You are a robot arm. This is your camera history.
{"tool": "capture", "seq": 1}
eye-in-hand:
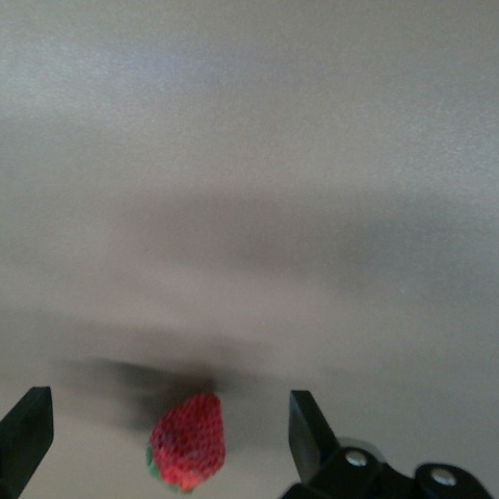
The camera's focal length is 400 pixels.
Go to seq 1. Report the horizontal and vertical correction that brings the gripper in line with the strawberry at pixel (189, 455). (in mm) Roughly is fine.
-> right 6 millimetres, then down 17 millimetres
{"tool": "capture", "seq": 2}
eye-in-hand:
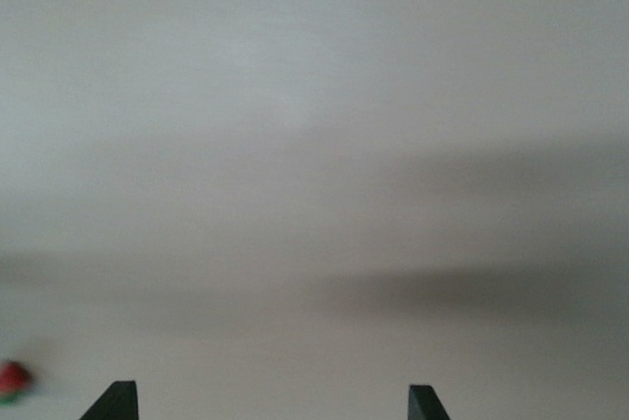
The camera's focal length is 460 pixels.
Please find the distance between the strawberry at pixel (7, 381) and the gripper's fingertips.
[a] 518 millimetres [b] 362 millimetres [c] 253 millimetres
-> b
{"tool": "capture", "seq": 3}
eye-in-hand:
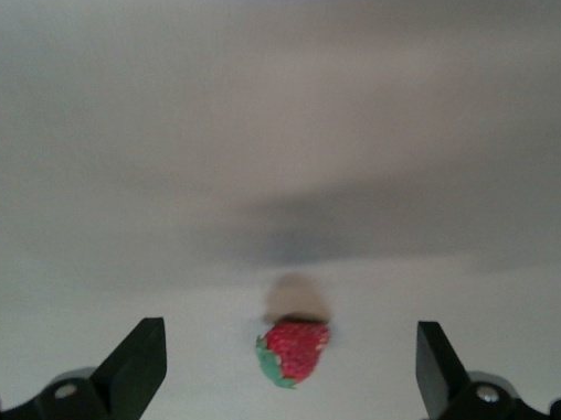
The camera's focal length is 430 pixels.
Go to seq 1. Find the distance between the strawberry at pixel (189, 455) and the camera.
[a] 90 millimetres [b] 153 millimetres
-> b
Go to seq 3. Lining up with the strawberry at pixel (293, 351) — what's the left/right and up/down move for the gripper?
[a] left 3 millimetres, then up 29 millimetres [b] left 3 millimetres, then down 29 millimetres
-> b
